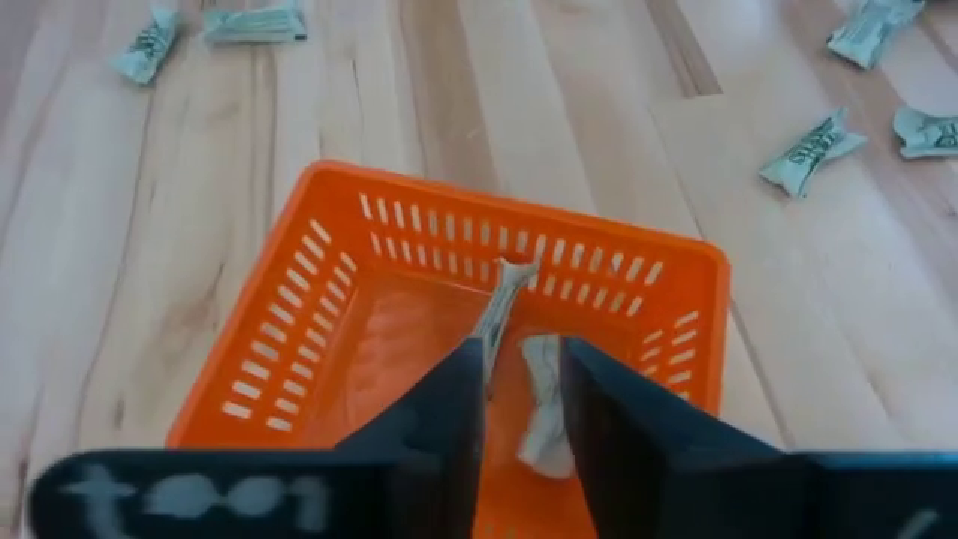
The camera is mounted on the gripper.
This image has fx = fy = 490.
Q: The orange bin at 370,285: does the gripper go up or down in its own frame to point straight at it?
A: down
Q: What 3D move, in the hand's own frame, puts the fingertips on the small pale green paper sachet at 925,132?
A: 21.1 centimetres to the right, 4.0 centimetres up, 15.4 centimetres forward
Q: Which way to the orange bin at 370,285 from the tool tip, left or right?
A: left
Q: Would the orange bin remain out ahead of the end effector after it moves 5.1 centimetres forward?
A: yes
